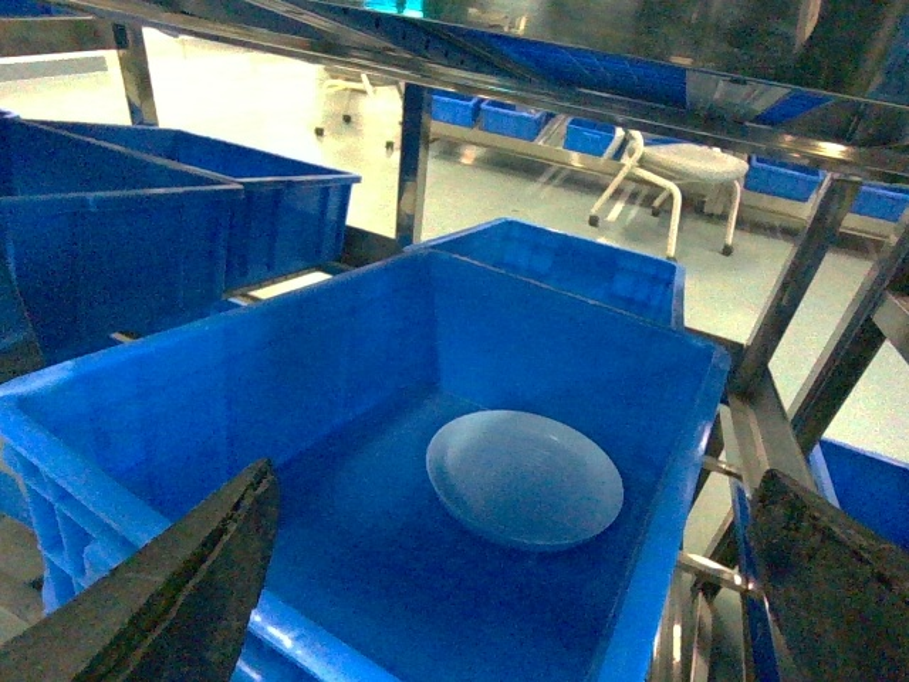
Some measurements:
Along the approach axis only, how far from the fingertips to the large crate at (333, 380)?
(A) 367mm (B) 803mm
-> (A) 367mm
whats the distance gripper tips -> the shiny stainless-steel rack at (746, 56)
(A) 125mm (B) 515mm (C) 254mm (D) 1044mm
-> (A) 125mm
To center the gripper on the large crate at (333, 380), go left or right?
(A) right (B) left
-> (B) left
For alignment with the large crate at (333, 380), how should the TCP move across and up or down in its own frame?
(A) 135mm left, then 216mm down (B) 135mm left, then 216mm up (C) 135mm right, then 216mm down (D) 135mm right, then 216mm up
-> (A) 135mm left, then 216mm down
